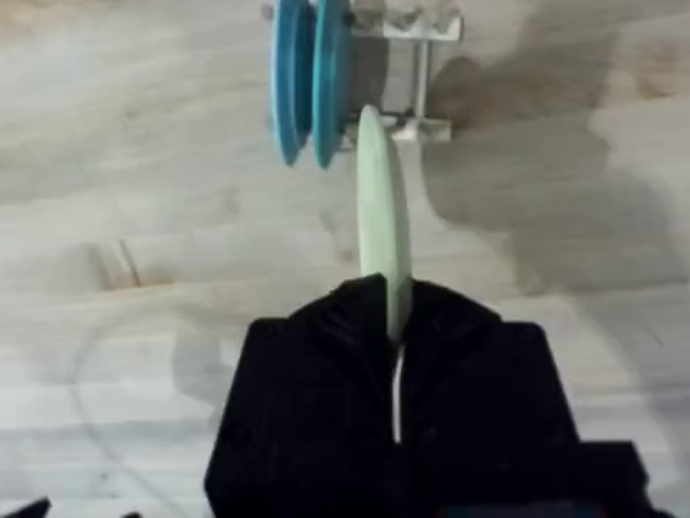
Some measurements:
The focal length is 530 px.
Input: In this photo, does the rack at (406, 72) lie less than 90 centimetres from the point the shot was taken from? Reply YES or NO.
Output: YES.
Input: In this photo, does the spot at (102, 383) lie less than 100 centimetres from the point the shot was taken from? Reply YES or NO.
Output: YES.
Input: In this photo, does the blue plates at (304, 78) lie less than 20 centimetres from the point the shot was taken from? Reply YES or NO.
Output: NO.
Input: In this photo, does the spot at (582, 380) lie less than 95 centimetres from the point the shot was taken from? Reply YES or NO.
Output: YES.
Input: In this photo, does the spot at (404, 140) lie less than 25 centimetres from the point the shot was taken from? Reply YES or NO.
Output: NO.
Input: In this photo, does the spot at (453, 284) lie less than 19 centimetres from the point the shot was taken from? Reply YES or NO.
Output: NO.
